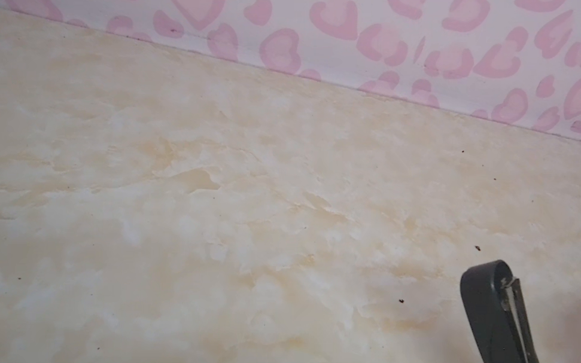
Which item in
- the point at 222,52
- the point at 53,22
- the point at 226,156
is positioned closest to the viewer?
the point at 226,156

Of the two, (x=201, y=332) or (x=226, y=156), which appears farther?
(x=226, y=156)

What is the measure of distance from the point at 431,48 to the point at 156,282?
48.0cm

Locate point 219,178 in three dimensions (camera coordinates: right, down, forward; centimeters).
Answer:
(-6.5, -0.1, 39.0)

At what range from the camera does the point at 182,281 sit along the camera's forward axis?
0.304 meters

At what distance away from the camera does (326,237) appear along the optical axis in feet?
1.192

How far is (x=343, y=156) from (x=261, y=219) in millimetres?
139

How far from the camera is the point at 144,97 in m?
0.454

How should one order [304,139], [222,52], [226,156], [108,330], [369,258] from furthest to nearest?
1. [222,52]
2. [304,139]
3. [226,156]
4. [369,258]
5. [108,330]

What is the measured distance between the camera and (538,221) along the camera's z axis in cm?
45.1

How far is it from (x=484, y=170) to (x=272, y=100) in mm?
285

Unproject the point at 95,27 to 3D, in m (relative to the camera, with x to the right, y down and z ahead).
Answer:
(-0.243, -0.180, 0.565)

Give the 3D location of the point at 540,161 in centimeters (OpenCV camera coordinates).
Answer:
(36.8, -2.8, 55.4)

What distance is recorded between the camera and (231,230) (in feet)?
1.143

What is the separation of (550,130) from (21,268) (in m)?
0.748

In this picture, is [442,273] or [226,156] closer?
[442,273]

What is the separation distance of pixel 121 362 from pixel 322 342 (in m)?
0.133

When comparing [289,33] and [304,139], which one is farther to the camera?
[289,33]

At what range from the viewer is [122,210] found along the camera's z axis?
34.2cm

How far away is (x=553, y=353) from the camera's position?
12.47 inches

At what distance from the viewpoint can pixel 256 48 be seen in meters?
0.580

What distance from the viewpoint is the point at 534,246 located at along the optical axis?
415 mm

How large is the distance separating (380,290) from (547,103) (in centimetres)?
50.2
